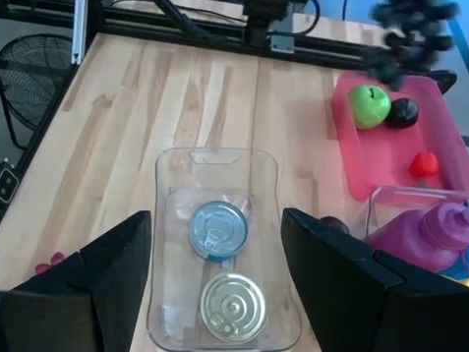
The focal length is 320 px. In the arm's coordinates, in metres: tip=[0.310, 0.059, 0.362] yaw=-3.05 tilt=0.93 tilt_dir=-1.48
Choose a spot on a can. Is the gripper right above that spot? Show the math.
Can: pixel (232, 298)
Going straight down, the gripper lands at: (200, 338)
Error right in the image ≈ 0.040 m
Error up in the image ≈ 0.042 m
Image right, in the arm's axes = (cos(yaw), sin(yaw)) = (cos(-3.05), sin(-3.05)) = (-0.996, -0.091)
Image up, in the arm's axes = (-sin(yaw), cos(yaw)) = (0.091, -0.996)
Move = error right × image right + error up × image up = 0.040 × (-0.996, -0.091) + 0.042 × (0.091, -0.996) = (-0.036, -0.045) m
Target = tip + move = (0.310, 0.059) + (-0.036, -0.045) = (0.274, 0.014) m
Distance to move = √((-0.036)² + (-0.045)²) = 0.058 m
Lined up (within 0.02 m)? 0.058 ≥ 0.02, so no
